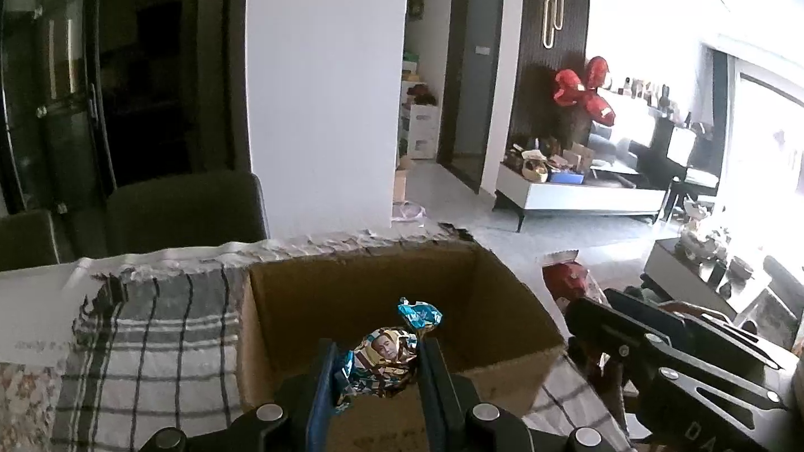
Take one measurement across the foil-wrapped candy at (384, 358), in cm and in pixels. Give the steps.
True span ≈ 2.3 cm
Endpoints: (364, 337), (408, 384)
Span in the image = √((408 − 364)² + (384 − 337)²) = 64 px
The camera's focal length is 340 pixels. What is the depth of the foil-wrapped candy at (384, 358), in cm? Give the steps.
Distance = focal length × true span ÷ span in the image = 340 × 2.3 ÷ 64 = 12.2 cm
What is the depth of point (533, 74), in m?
2.03
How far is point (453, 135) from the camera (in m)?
3.30
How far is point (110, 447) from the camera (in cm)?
24.9
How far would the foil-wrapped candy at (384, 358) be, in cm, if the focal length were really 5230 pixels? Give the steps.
Distance = focal length × true span ÷ span in the image = 5230 × 2.3 ÷ 64 = 188.0 cm
